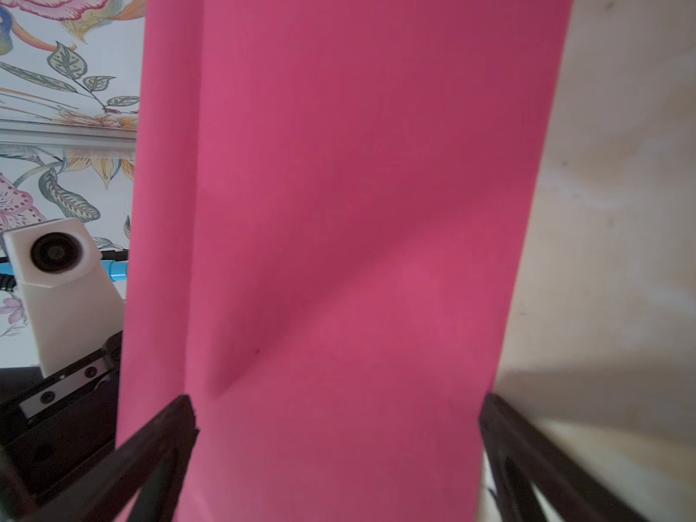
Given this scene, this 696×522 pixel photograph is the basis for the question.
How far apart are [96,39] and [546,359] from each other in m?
0.428

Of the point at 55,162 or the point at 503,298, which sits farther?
the point at 55,162

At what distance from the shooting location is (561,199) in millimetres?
75

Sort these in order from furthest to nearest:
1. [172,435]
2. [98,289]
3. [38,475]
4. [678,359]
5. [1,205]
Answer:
1. [1,205]
2. [98,289]
3. [38,475]
4. [172,435]
5. [678,359]

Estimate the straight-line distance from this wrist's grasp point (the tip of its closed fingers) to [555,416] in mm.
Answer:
62

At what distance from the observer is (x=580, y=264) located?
7.4 centimetres

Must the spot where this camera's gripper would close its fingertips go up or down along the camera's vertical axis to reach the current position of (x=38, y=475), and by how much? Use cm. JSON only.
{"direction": "down", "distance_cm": 5.0}

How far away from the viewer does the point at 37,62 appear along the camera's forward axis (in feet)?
1.004

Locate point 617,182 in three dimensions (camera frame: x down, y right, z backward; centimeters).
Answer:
(-1.6, 6.0, -6.7)

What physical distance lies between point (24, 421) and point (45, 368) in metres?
0.024

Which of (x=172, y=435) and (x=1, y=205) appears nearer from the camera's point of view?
(x=172, y=435)

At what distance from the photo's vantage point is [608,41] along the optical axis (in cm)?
6.4

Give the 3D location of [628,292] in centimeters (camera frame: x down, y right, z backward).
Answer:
(0.6, 6.3, -6.8)

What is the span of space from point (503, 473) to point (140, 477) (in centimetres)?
9.8

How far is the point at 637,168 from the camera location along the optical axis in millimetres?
64

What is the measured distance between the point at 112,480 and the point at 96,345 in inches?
5.90

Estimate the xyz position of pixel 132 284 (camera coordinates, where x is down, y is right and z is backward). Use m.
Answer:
(0.008, -0.077, -0.101)

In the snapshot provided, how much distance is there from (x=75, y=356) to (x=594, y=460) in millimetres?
238

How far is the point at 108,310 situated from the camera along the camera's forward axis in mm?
177

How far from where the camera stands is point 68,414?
150 millimetres

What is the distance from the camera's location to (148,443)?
0.243ft

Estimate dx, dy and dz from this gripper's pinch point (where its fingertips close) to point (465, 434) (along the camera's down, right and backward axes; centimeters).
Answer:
(0.9, 4.4, -0.8)

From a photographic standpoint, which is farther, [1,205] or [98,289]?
[1,205]

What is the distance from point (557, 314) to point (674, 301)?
2.1 centimetres

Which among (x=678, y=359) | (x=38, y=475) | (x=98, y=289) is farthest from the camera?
(x=98, y=289)

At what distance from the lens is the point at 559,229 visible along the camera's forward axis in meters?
0.077

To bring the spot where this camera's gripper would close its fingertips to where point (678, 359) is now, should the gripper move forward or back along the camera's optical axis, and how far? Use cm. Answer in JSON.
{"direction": "back", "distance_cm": 3.3}
